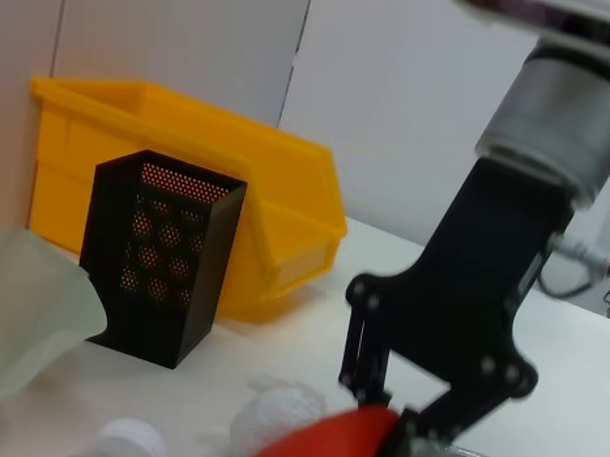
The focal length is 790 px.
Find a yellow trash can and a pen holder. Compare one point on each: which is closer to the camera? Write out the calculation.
Yellow trash can: pixel (96, 123), depth ~ 56.4 cm
Pen holder: pixel (162, 223), depth ~ 45.9 cm
Comparison: 45.9 < 56.4
Answer: pen holder
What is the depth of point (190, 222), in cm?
45.5
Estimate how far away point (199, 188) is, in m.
0.521
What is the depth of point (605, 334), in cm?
80.4
